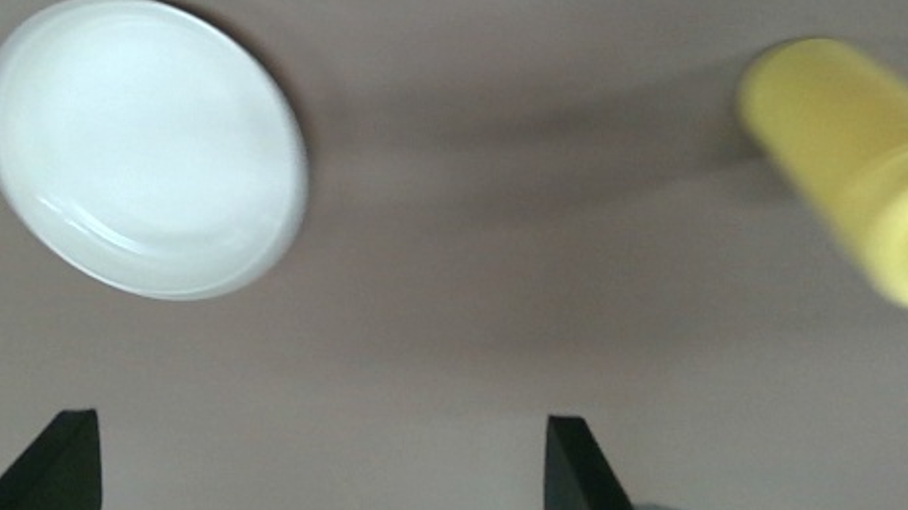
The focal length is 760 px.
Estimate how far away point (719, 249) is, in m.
0.46
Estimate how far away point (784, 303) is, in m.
0.47
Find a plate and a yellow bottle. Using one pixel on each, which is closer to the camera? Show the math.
Plate: pixel (147, 151), depth ≈ 48.1 cm
Yellow bottle: pixel (893, 170), depth ≈ 27.7 cm
Depths: 27.7 < 48.1
Closer: yellow bottle
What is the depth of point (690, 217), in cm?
45.2
